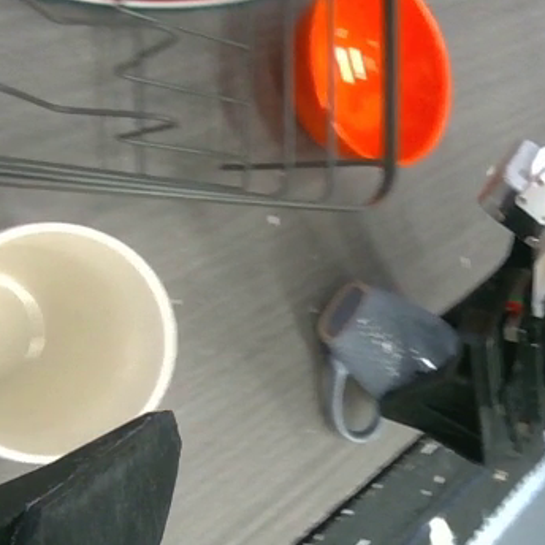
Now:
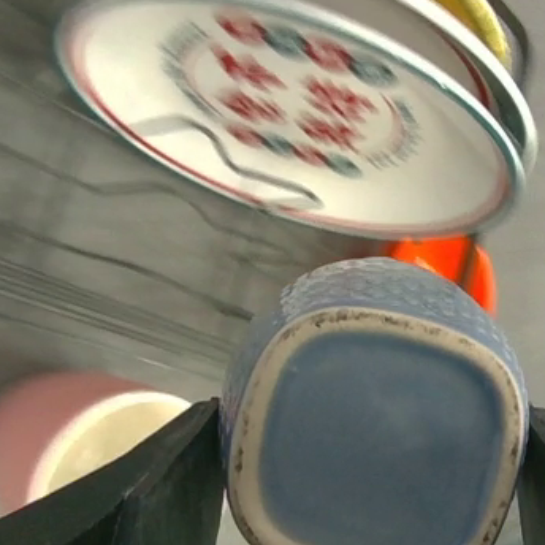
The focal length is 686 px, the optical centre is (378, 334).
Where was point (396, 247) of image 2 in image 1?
[311, 14]
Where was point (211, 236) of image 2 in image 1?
[85, 61]
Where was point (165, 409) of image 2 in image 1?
[57, 241]
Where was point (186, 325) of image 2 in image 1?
[95, 172]
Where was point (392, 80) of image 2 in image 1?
out of view
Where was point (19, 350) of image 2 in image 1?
out of view
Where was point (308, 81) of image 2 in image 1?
out of view
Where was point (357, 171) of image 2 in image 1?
out of view
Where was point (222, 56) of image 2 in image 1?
out of view
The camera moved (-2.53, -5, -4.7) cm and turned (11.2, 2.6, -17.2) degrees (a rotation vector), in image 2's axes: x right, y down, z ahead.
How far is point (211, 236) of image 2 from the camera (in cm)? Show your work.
Match in image 1: (85, 61)
Lens distortion: small
Without the rotation = (85, 61) rotated by (-11.2, -2.6, 17.2) degrees = (139, 128)
Disparity in y = 128 - 236 = -108 px
Pixels from centre = 128 - 334 = -206 px
Depth = (focal length × move down - pixels from centre × move ahead) / disparity = (686 × (-5) - (-206) × (-4.7)) / (-108) = (-3430 - 968.2) / (-108) = -4398.2 / (-108) = 40.7 cm
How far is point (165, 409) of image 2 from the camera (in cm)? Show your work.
Match in image 1: (57, 241)
Lens distortion: small
Without the rotation = (57, 241) rotated by (-11.2, -2.6, 17.2) degrees = (48, 278)
Disparity in y = 278 - 409 = -131 px
Pixels from centre = 278 - 334 = -56 px
Depth = (focal length × move down - pixels from centre × move ahead) / disparity = (686 × (-5) - (-56) × (-4.7)) / (-131) = (-3430 - 263.2) / (-131) = -3693.2 / (-131) = 28.2 cm
